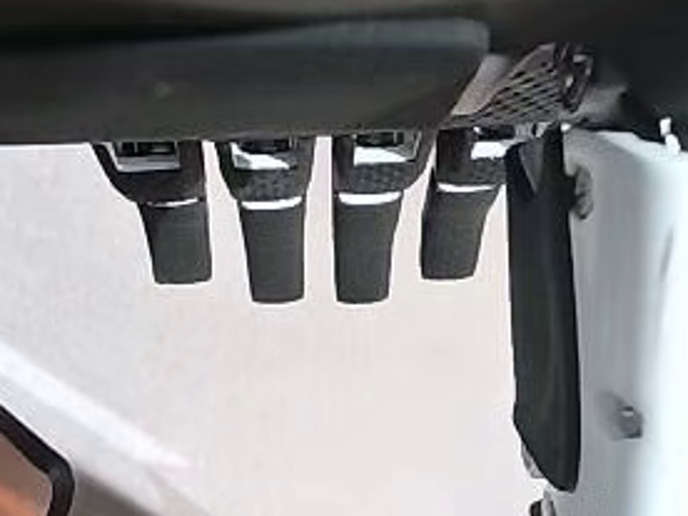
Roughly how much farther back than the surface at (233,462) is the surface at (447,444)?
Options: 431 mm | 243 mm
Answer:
243 mm
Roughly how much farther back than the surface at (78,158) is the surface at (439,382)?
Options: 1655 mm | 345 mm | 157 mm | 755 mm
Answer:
345 mm
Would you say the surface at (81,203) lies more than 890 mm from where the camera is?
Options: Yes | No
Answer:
No
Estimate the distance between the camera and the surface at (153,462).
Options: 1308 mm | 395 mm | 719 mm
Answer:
719 mm
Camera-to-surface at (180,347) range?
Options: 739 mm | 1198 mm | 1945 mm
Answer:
739 mm
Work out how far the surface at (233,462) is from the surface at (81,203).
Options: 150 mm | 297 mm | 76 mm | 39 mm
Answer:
297 mm
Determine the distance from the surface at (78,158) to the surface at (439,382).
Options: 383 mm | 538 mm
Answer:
538 mm
